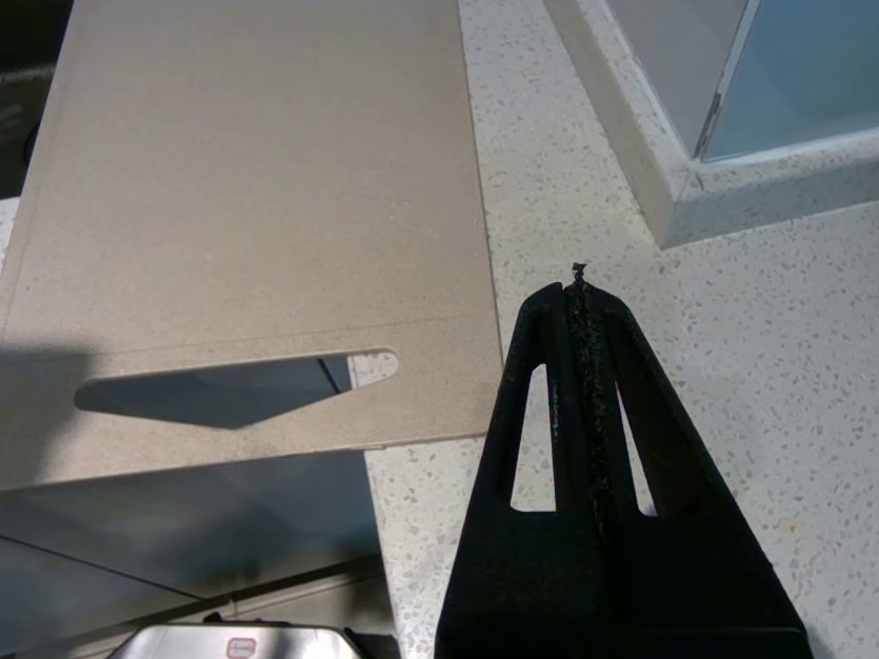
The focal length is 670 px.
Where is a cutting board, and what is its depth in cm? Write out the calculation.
Pixel: (250, 228)
Edge pixels: (15, 227), (477, 175)
Span in pixels = √((477 − 15)² + (227 − 175)²) = 465 px
Real span ≈ 24.8 cm
Distance = focal length × real span / span in pixels = 670 × 24.8 / 465 = 35.7 cm
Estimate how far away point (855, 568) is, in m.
0.28
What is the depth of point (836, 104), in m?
0.30
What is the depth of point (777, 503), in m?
0.29
